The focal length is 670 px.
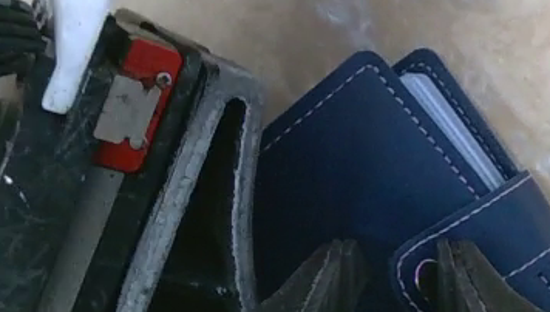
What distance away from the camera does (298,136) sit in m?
0.149

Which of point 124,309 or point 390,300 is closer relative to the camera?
point 124,309

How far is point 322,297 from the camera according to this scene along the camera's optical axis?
116 mm

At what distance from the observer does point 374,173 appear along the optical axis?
145mm

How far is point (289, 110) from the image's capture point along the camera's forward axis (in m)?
0.148

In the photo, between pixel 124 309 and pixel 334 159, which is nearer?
pixel 124 309

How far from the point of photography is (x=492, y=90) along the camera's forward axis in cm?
15.0

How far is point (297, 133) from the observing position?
149 mm

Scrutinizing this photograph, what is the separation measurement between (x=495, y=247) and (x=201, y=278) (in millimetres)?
60

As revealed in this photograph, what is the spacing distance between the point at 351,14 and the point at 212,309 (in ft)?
0.240

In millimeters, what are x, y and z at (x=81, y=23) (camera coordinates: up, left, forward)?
(18, 26, 95)

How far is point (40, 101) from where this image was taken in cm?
9.9

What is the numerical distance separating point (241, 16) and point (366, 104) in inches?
1.63

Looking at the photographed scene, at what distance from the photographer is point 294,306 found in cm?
10.5

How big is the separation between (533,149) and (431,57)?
3.2 cm

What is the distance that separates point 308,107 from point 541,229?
0.186 feet

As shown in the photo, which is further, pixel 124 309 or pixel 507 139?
pixel 507 139

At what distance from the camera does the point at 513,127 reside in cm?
15.0

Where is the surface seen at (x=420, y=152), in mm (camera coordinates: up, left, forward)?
(1, -31, 141)

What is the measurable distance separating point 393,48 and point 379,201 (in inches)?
1.45

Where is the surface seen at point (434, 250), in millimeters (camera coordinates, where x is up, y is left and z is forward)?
(-20, -34, 141)
